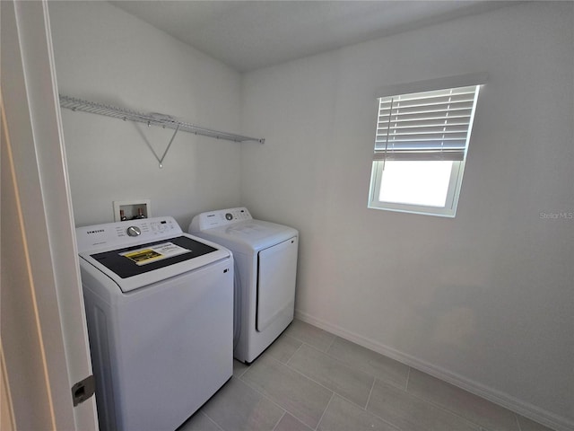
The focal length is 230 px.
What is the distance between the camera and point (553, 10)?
1184 mm

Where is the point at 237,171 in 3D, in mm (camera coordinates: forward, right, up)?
(2422, -528, 462)

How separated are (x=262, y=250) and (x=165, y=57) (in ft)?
5.22

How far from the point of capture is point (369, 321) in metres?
1.92

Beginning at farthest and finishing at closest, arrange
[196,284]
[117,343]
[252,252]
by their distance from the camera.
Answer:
1. [252,252]
2. [196,284]
3. [117,343]

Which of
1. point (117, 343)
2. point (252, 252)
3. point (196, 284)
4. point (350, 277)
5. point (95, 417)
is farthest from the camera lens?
point (350, 277)

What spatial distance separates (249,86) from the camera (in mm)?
2264

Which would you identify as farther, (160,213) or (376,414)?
(160,213)

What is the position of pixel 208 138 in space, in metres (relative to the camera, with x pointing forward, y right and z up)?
(2.07, -0.71, 0.70)

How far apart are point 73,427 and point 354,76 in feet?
7.14

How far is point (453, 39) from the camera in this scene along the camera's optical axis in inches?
55.5

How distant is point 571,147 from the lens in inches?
47.2

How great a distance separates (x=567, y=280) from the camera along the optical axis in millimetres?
1276

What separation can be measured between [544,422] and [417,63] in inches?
93.6

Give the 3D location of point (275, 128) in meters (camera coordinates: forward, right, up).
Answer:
(2.16, -0.11, 0.82)

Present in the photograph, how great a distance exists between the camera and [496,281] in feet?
4.73

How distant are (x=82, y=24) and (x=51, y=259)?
5.41 ft

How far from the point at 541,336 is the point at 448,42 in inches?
73.6

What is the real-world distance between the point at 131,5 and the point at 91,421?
2.02 metres

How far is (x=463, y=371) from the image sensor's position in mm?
1601

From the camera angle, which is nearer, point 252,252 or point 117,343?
point 117,343

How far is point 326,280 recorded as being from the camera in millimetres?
2080

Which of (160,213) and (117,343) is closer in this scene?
(117,343)
